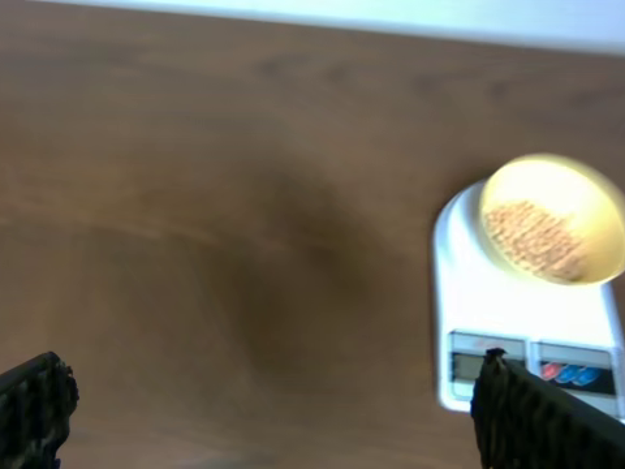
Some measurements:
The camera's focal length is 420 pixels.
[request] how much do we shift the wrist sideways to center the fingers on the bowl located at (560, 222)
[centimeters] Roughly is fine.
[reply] 26cm to the right.
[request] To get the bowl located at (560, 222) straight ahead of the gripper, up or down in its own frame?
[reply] Down.
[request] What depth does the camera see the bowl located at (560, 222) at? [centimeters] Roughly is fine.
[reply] Around 38cm.
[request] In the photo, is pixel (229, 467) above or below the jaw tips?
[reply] Below.
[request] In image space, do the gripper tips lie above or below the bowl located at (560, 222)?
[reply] Below.
